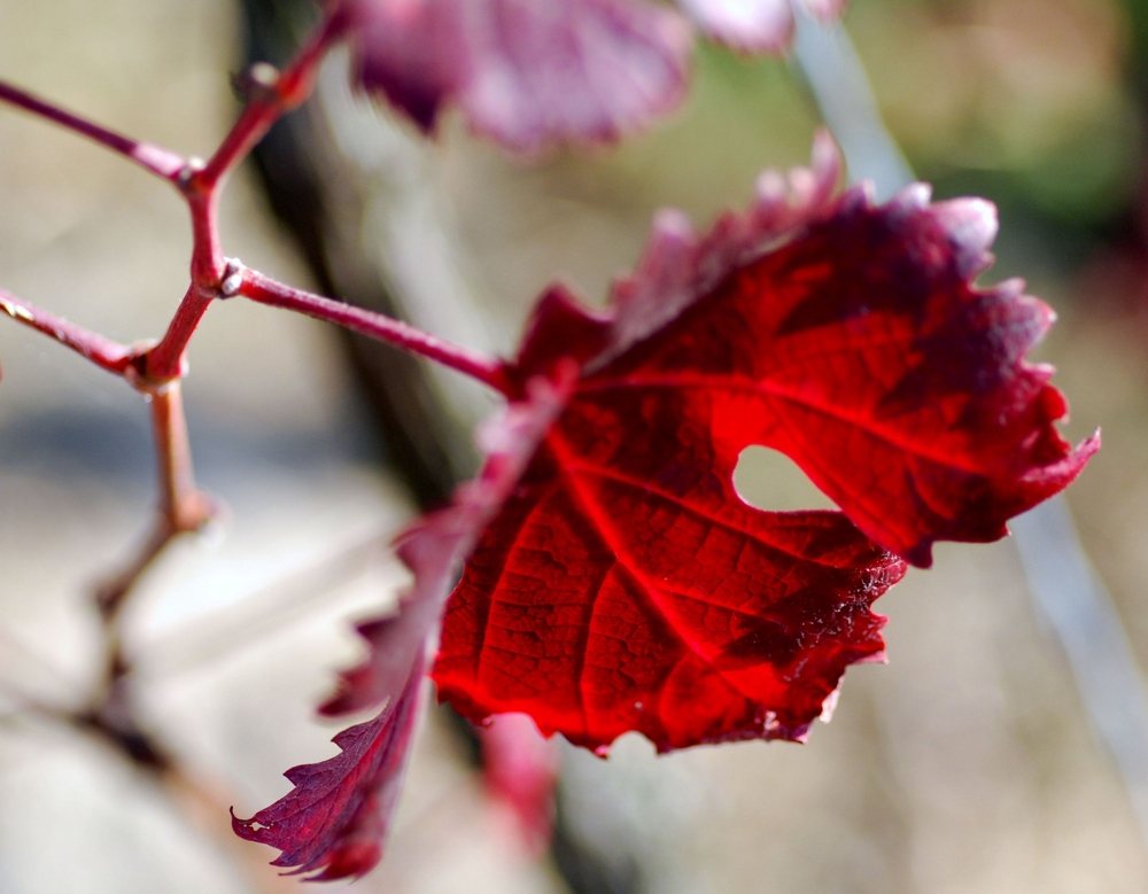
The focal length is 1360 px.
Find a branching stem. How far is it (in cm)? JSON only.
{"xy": [377, 327], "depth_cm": 12.9}
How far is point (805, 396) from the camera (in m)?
0.14
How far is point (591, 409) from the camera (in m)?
0.14
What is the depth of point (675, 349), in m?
0.14
